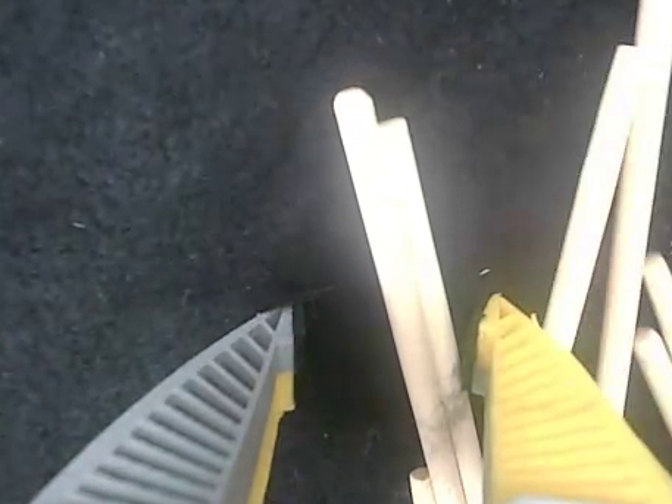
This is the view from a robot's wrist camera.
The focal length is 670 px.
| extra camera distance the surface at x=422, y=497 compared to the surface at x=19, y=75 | 29 millimetres |
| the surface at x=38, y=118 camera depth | 106 millimetres |
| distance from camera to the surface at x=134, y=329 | 119 millimetres |
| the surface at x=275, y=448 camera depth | 130 millimetres |
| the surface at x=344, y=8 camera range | 101 millimetres |
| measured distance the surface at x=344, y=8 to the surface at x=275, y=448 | 81 millimetres |
